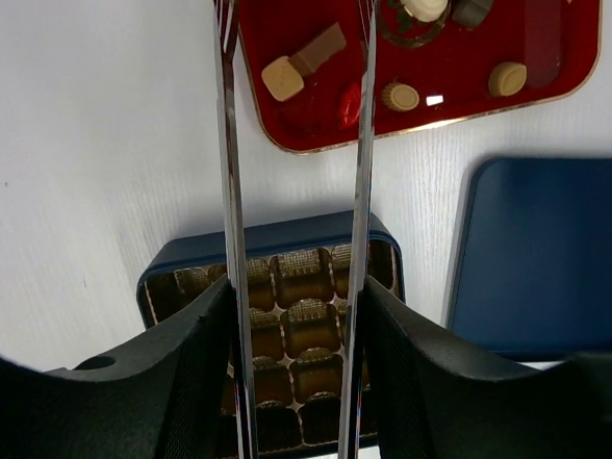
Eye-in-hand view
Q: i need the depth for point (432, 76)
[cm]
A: around 29.4 centimeters
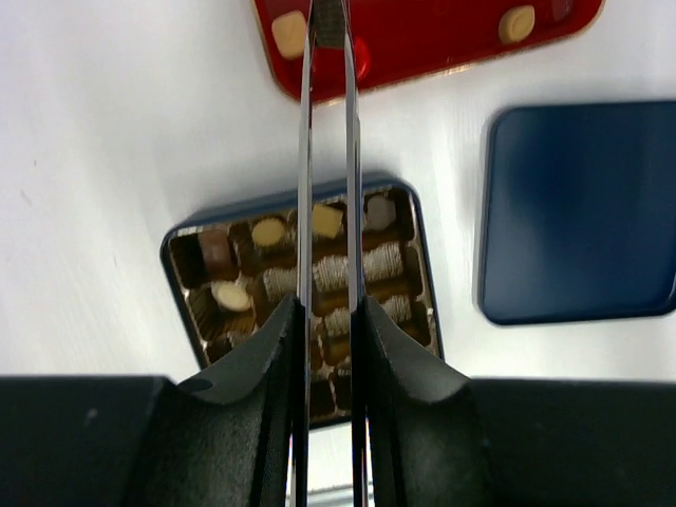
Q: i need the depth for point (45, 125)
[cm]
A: around 30.7 centimeters
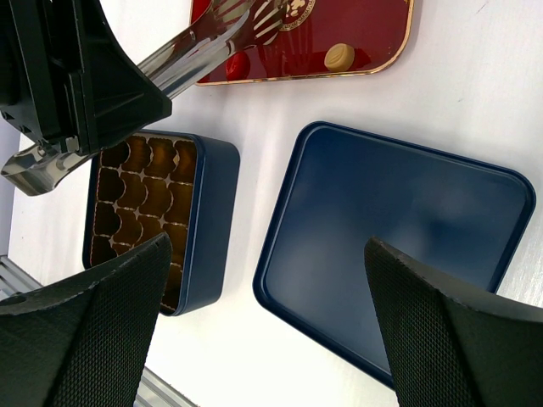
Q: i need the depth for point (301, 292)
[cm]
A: around 31.3 centimeters
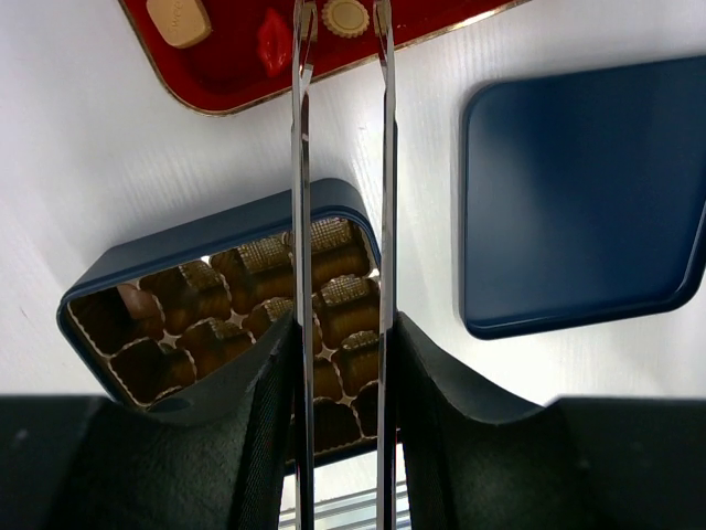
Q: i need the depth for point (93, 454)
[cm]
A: around 3.2 centimeters
